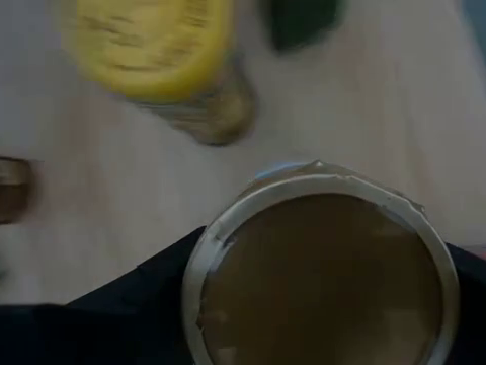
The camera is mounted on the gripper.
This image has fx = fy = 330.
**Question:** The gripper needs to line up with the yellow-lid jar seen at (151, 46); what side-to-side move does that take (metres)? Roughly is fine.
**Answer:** Approximately 0.05m to the left.

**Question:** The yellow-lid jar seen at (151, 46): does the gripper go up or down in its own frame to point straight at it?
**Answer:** Move the gripper up.

